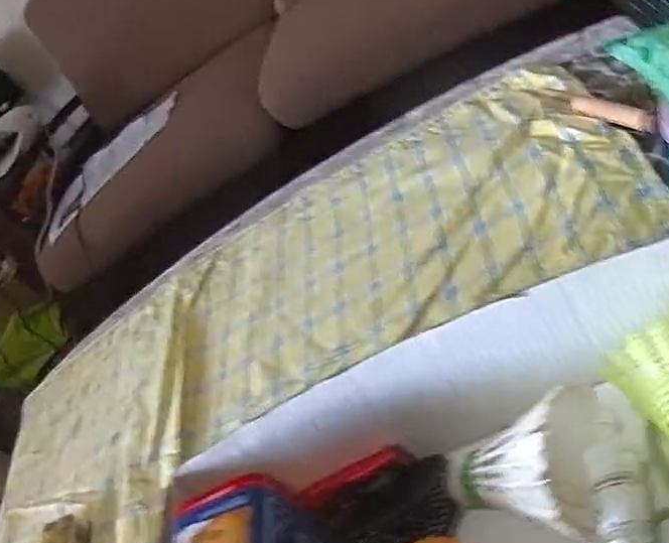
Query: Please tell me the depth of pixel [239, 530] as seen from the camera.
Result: 264 mm.
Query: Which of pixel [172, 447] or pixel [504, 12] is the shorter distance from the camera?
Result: Pixel [172, 447].
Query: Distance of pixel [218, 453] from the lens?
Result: 314 mm.
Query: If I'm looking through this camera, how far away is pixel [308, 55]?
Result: 1069 mm.
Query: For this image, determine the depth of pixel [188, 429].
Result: 476 mm.
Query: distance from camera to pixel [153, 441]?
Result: 492 mm.
